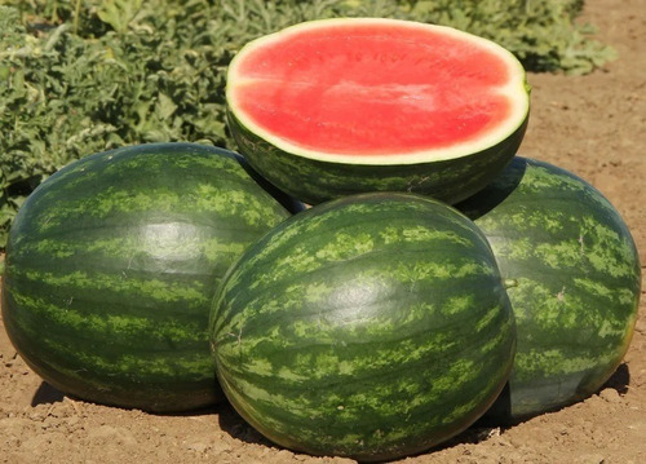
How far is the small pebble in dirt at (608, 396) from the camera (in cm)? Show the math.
Edges: (599, 392), (621, 398)
Physical span ≈ 8.2 cm
Apparent span = √((621 − 599)² + (398 − 392)²) = 23 px
Focal length ≈ 1100 px
Distance from the camera = focal length × physical span / apparent span = 1100 × 8.2 / 23 = 392.2 cm
